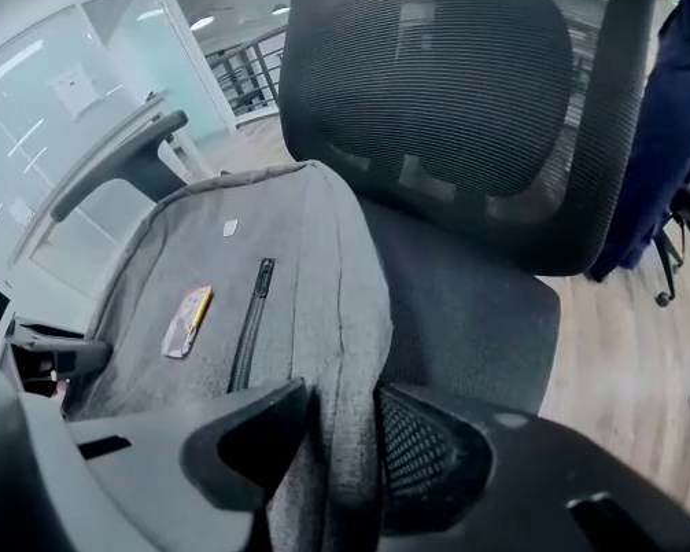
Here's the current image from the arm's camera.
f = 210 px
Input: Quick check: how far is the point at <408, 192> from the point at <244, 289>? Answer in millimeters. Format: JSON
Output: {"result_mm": 221}
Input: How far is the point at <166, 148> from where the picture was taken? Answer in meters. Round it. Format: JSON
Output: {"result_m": 1.61}
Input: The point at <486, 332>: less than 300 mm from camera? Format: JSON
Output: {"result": true}
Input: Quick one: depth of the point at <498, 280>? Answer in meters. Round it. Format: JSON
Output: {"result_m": 0.19}
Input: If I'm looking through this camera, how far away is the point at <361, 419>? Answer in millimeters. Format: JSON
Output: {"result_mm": 87}
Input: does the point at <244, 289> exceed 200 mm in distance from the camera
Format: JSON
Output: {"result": false}
